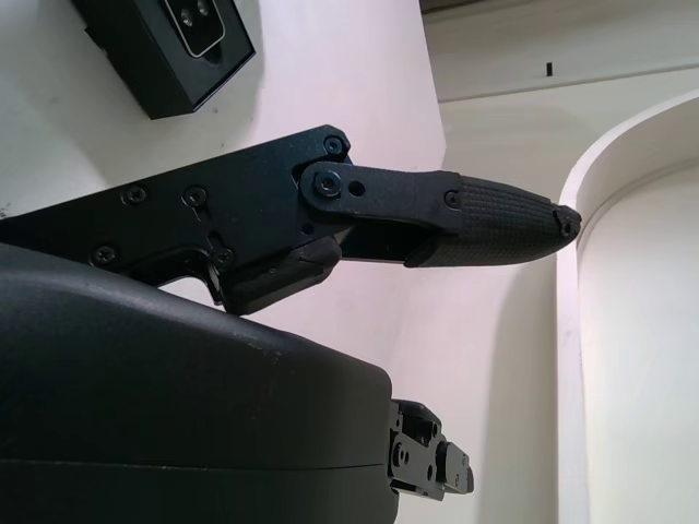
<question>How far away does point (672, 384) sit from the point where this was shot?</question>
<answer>0.607 meters</answer>
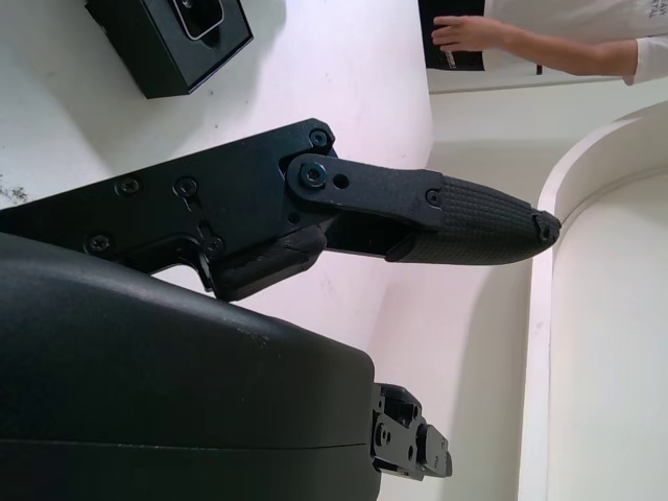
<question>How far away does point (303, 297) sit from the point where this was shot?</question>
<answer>0.459 meters</answer>
